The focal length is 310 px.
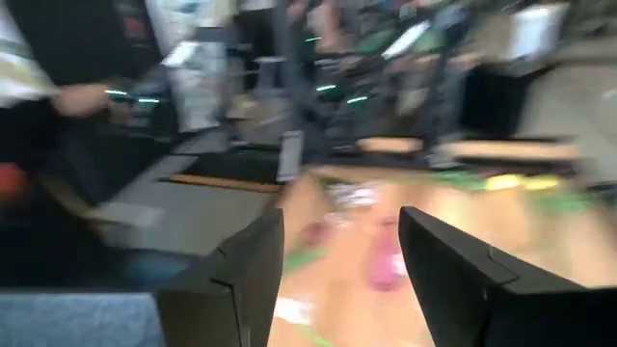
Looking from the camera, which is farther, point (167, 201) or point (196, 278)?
point (167, 201)

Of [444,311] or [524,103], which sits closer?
[444,311]

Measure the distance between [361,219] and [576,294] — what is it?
2.298 feet

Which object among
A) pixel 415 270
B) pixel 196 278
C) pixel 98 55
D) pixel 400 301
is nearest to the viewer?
pixel 196 278

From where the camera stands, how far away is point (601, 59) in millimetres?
3865

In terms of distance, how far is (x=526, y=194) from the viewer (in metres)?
0.740

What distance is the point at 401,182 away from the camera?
0.834m

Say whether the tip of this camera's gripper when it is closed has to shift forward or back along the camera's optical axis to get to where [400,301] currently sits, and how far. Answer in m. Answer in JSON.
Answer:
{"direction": "forward", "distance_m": 0.433}

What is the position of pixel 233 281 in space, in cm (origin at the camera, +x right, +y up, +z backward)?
(-1.4, -2.1, -6.0)

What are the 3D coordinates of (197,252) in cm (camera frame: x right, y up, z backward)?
(-71.5, -51.2, -201.3)

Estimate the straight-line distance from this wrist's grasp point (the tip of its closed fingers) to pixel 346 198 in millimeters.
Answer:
704

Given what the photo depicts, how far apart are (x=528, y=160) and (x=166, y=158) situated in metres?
3.067

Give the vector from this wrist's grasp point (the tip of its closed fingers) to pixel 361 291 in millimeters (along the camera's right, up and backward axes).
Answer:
(85, -198, -459)

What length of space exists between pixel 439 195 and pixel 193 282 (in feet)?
2.608

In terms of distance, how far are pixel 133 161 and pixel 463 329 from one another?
3109 mm

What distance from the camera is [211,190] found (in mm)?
2611

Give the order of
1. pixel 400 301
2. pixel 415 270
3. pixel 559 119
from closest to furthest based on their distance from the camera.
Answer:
1. pixel 415 270
2. pixel 400 301
3. pixel 559 119

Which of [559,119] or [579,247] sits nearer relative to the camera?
[579,247]

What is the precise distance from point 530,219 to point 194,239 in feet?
6.379

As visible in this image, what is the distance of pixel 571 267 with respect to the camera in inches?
21.95

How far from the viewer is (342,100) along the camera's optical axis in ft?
2.416

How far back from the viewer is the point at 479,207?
0.720 meters

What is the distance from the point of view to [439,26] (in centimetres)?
68.7

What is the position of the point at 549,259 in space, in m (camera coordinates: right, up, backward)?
(0.448, -0.162, -0.577)

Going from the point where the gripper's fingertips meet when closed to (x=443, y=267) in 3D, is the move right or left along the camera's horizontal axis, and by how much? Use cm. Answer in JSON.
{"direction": "right", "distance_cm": 2.3}

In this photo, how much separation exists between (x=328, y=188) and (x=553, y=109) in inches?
125.70

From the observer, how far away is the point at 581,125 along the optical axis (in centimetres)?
266.1
